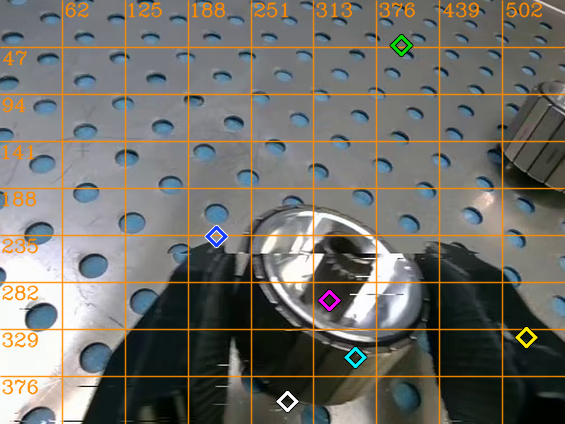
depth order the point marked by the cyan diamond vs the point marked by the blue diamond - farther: point marked by the blue diamond
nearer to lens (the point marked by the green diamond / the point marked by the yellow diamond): point marked by the yellow diamond
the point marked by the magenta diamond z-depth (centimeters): 8
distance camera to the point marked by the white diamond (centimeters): 10
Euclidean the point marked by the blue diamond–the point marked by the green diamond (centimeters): 12
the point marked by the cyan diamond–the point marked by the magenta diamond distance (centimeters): 1
